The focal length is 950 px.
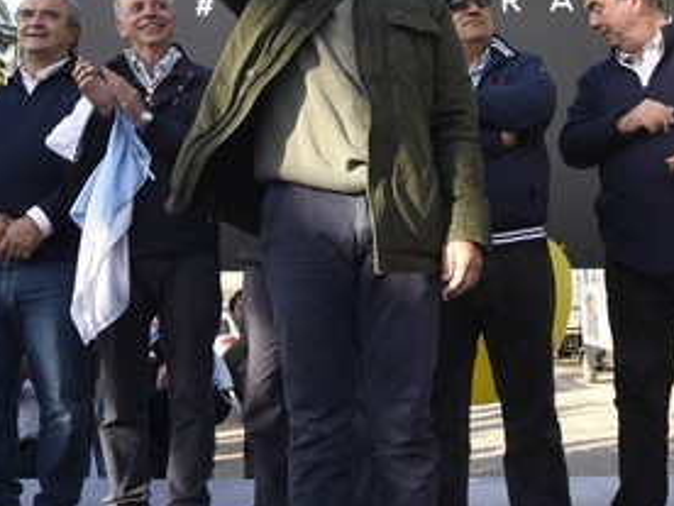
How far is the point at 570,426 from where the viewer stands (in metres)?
11.0

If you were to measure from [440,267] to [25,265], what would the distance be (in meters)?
1.60

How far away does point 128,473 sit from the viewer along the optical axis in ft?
10.2

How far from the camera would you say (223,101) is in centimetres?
230

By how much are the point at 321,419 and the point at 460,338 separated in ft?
2.74

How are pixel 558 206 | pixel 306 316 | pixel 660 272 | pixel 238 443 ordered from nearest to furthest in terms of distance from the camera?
pixel 306 316
pixel 660 272
pixel 558 206
pixel 238 443

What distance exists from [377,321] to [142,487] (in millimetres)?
1297

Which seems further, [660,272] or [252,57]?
[660,272]

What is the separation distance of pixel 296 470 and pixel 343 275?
0.44m

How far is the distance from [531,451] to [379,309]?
0.90 meters

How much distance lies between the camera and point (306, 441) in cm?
218

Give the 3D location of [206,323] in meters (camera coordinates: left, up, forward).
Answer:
(0.42, -0.22, 3.10)

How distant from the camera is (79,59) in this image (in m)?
3.00

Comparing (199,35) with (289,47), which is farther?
(199,35)

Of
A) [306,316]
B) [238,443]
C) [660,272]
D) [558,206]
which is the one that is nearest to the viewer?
[306,316]

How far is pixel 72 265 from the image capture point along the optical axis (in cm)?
324

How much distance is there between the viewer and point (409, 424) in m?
2.16

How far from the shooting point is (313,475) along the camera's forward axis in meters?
2.16

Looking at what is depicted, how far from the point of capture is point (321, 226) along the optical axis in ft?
7.22

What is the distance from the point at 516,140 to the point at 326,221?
40.2 inches

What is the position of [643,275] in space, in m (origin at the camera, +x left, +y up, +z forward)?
(-0.95, -0.06, 2.95)

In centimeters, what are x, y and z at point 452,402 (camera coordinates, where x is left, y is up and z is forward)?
(-35, -44, 290)

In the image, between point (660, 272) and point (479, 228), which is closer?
point (479, 228)
